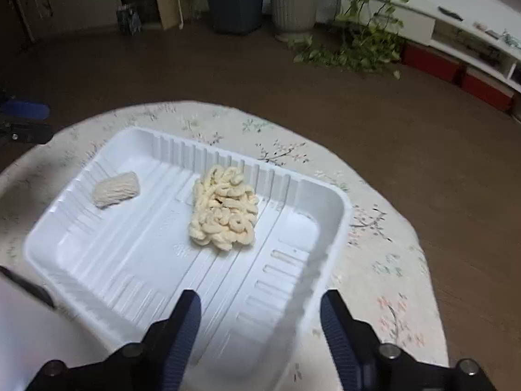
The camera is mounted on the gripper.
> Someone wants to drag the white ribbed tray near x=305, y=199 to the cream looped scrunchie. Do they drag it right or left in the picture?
left
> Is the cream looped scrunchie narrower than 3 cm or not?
No.
